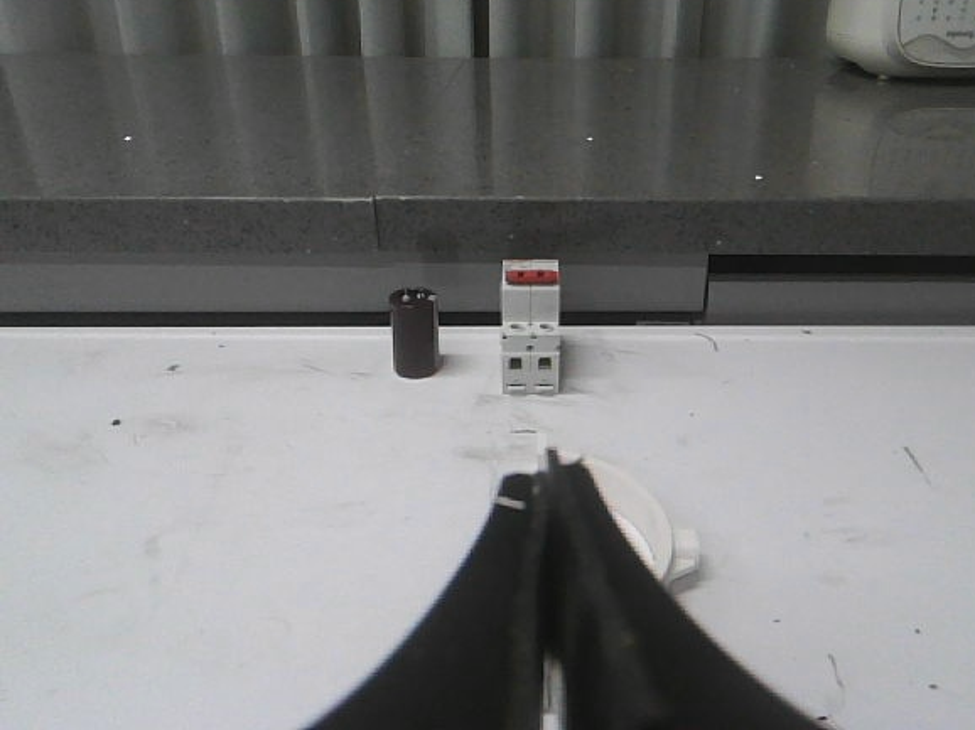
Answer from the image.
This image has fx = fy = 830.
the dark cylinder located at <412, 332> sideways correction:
left by 0.082 m
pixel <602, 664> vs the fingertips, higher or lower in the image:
lower
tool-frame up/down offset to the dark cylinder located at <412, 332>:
down by 0.126 m
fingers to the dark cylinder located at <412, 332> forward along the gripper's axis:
0.378 m
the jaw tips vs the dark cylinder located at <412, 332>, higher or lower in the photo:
lower
